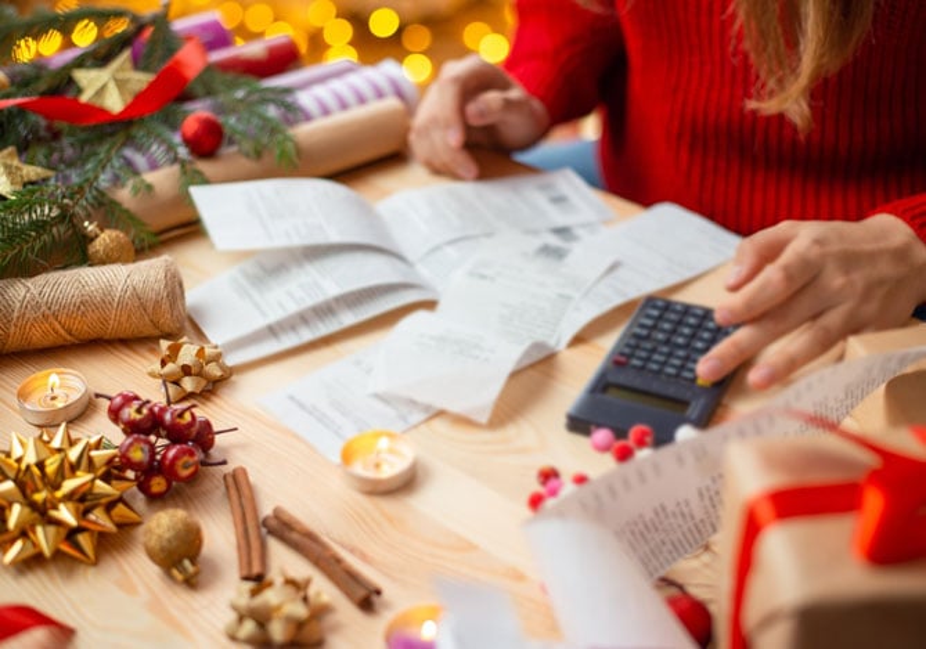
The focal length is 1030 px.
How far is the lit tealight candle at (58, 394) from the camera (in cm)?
83.5
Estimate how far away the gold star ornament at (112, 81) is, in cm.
117.2
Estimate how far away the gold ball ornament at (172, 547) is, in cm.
66.0
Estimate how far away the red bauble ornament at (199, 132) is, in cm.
113.1
